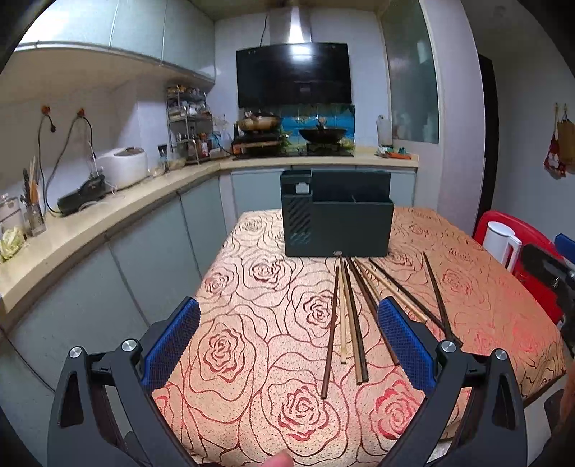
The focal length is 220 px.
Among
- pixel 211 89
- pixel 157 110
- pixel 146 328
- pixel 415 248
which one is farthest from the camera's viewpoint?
pixel 211 89

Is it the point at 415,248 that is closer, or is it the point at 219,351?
the point at 219,351

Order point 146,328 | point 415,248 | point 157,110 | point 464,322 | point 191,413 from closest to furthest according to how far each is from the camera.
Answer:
point 191,413, point 464,322, point 415,248, point 146,328, point 157,110

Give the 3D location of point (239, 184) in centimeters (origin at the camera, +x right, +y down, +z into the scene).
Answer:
(-28.2, -32.0, 127.5)

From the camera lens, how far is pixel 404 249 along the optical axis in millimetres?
439

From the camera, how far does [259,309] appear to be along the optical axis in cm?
31.4

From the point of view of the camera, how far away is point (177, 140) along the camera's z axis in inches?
50.76

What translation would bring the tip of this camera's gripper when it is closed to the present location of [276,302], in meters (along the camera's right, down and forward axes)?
(-0.015, 0.062, 0.196)

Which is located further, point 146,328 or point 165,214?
point 165,214

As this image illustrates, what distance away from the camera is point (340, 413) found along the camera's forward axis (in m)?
0.164

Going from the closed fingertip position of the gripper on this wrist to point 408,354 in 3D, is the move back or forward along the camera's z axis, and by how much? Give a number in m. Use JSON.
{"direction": "back", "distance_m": 0.057}

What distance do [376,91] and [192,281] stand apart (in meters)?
1.828

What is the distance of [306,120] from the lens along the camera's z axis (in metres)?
1.550

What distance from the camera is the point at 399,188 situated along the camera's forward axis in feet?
3.842

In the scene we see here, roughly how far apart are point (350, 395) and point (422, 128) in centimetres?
132.8

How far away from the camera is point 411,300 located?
0.298 m

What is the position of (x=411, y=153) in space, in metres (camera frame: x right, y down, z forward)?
(0.776, -0.530, 1.154)

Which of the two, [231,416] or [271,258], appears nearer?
[231,416]

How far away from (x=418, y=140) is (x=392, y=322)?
1357 millimetres

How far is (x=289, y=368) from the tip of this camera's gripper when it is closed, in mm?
145

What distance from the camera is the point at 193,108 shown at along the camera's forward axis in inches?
50.35

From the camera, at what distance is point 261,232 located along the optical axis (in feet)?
1.816

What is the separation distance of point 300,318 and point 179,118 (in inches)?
57.86

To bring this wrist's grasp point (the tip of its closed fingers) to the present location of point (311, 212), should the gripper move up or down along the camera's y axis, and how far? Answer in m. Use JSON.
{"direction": "up", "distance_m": 0.082}

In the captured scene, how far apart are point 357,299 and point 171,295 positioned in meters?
0.751

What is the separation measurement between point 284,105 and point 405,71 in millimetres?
958

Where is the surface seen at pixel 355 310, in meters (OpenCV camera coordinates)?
(0.096, 0.101, 0.291)
